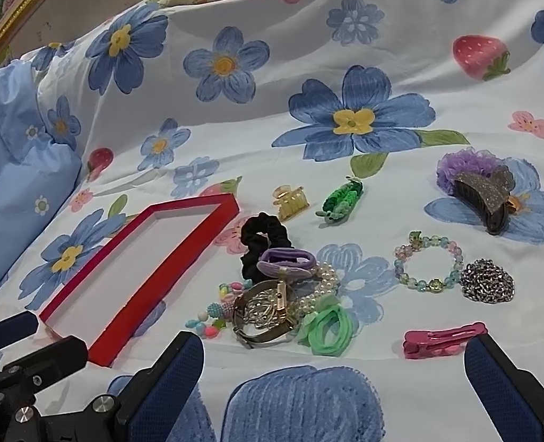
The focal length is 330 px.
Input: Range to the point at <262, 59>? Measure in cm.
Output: 60.5 cm
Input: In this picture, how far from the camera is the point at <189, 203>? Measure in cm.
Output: 51.0 cm
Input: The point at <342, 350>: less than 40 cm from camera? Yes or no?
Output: yes
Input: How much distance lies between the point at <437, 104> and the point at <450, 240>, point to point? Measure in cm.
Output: 35.2 cm
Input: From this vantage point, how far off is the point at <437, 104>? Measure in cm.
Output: 50.0 cm
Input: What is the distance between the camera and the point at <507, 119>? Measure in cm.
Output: 42.1 cm
